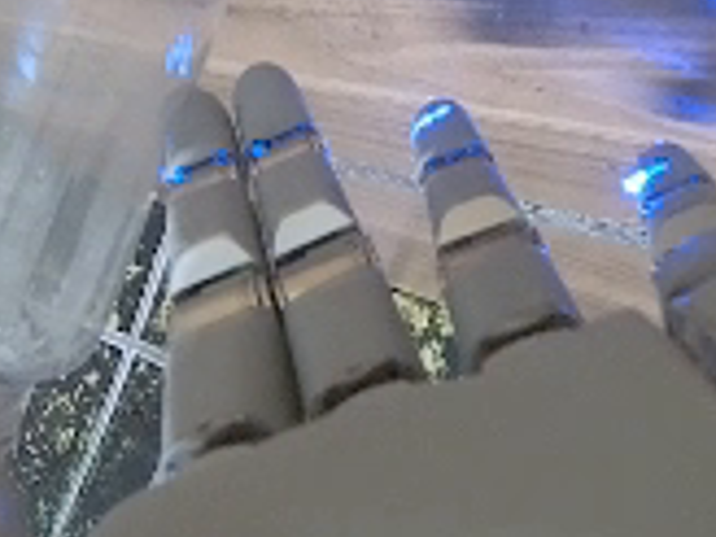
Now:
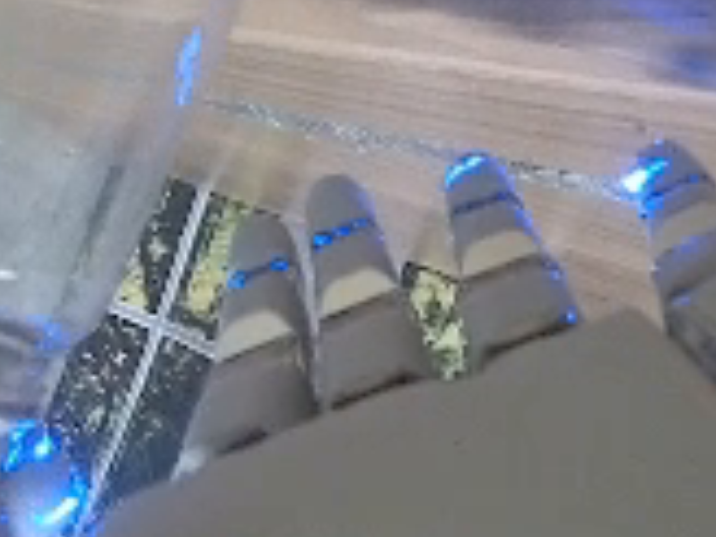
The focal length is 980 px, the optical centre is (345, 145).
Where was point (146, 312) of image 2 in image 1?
[121, 332]
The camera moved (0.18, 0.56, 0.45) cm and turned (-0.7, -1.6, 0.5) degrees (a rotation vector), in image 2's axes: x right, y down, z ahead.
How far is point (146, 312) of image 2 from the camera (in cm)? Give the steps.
Same point in image 1: (121, 332)
Lens distortion: small, but non-square pixels can throw off triangulation
Depth: about 91.0 cm
